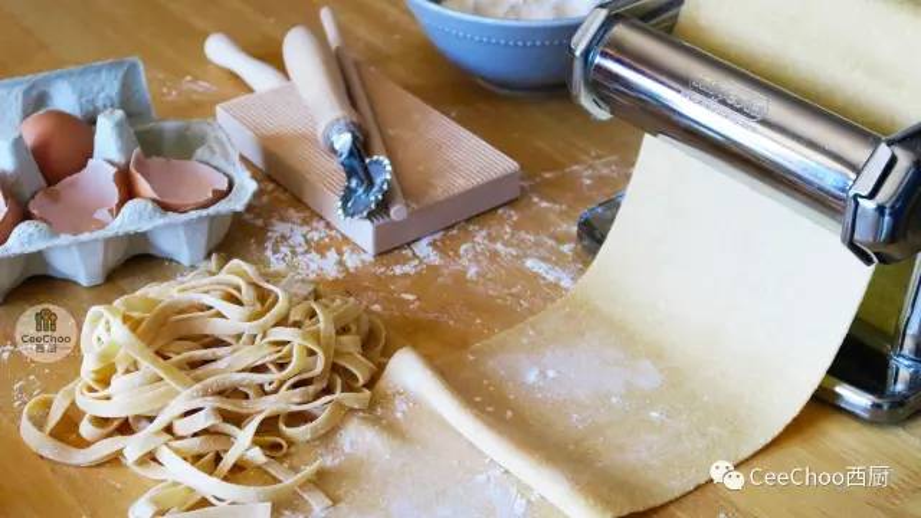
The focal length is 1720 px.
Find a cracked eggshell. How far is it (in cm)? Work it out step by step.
Location: (176, 183)
Endpoints: (130, 173), (226, 192)
Apparent size = √((226 - 130)² + (192 - 173)²) = 98 px
Real size ≈ 4.4 cm
Depth = focal length × real size / apparent size = 1720 × 4.4 / 98 = 77.2 cm
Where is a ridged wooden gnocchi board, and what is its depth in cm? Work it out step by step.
Location: (410, 144)
Endpoints: (218, 121), (517, 193)
Apparent size = √((517 - 218)² + (193 - 121)²) = 308 px
Real size ≈ 14.6 cm
Depth = focal length × real size / apparent size = 1720 × 14.6 / 308 = 81.5 cm
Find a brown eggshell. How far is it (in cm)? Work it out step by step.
Location: (82, 199)
Endpoints: (35, 217), (127, 180)
Apparent size = √((127 - 35)² + (217 - 180)²) = 99 px
Real size ≈ 4.4 cm
Depth = focal length × real size / apparent size = 1720 × 4.4 / 99 = 76.4 cm
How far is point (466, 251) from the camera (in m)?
0.79
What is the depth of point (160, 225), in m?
0.74
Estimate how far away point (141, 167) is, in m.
0.77
